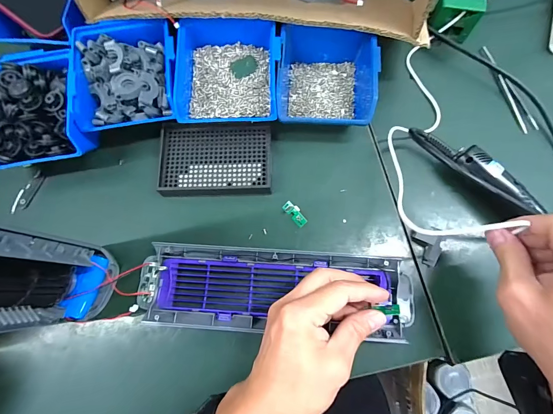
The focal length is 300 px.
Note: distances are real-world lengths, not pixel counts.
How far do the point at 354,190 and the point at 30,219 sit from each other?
0.420 meters

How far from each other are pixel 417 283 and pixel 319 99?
252 mm

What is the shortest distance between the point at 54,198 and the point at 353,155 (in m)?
0.395

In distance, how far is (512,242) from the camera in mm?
262

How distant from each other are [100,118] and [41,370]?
0.302 m

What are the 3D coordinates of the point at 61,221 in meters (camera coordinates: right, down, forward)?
(-0.287, 0.020, 0.406)

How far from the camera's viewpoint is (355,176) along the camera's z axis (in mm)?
377

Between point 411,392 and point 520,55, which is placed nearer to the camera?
point 520,55

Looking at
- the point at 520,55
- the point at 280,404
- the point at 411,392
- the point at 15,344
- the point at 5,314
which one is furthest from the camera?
the point at 411,392

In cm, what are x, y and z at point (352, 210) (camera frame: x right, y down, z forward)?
(9.0, 0.4, 36.4)

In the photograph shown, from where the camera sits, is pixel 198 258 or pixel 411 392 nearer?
pixel 198 258

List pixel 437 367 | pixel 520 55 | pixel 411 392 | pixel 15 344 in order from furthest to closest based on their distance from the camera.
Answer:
pixel 437 367, pixel 411 392, pixel 520 55, pixel 15 344

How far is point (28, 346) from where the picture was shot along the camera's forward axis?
1.148 ft

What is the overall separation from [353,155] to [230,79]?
0.614 feet

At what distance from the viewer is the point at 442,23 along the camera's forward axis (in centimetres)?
39.9

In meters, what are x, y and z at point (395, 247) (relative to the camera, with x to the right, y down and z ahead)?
(0.137, 0.046, 0.350)

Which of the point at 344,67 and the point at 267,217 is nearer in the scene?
the point at 267,217

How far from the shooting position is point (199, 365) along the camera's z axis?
0.329 meters

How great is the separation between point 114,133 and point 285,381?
357 mm

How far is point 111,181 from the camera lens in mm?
398

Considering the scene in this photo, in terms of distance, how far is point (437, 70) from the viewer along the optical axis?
41.3 cm

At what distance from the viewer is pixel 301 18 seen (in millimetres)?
347

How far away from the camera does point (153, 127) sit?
1.250 feet
